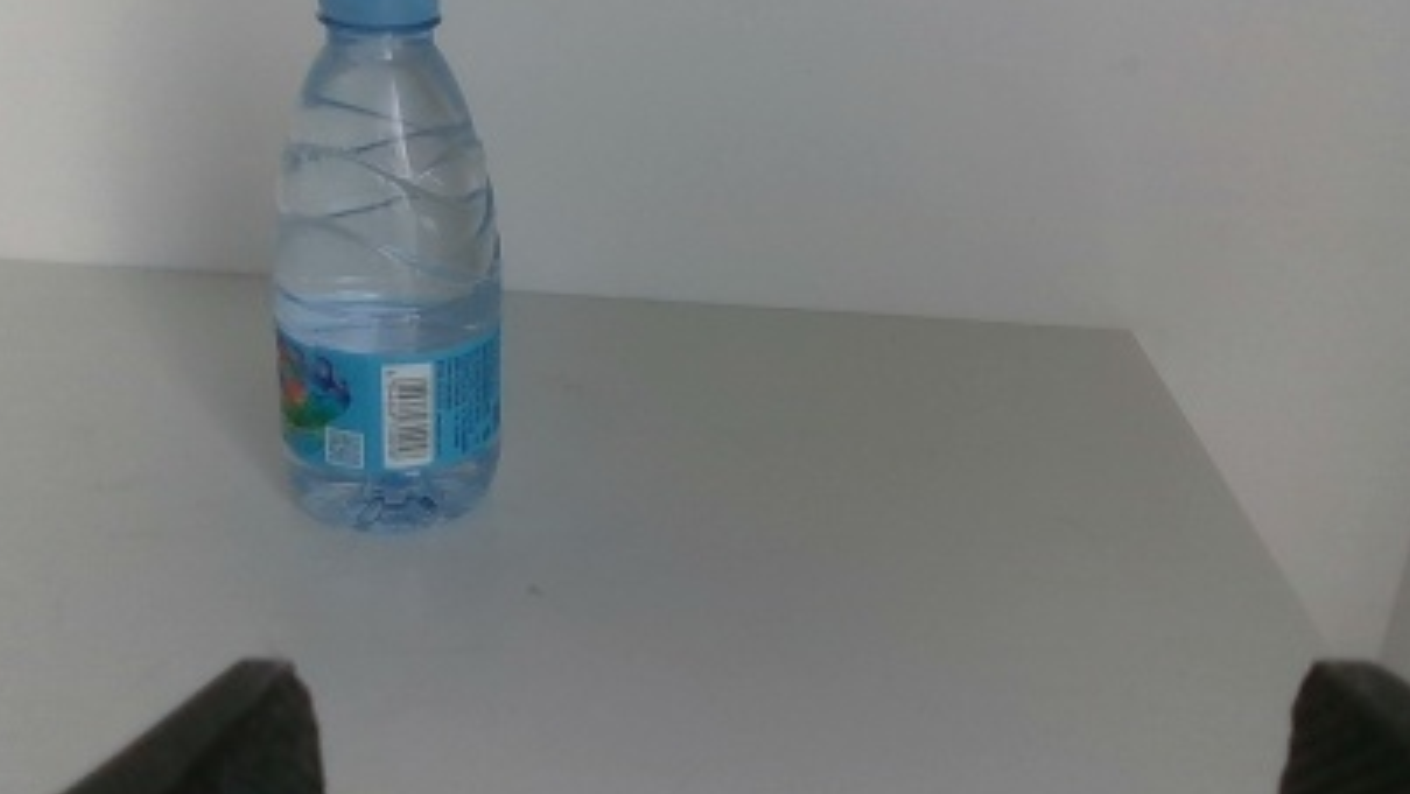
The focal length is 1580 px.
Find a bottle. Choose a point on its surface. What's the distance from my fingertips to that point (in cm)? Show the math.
Where the fingertips would meet: at (816, 762), depth: about 11.9 cm
Bottle: at (390, 253), depth: about 46.0 cm
Forward = object depth - fingertip depth = 46.0 - 11.9 = 34.1 cm
Right of the fingertips: about -10.5 cm
Down from the fingertips: about -5.7 cm
Total distance = sqrt(forward^2 + right^2 + down^2) = sqrt(34.1^2 + (-10.5)^2 + (-5.7)^2) = 36.1 cm
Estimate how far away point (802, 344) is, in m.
0.649
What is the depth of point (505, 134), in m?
0.646
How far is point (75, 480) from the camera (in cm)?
49.7
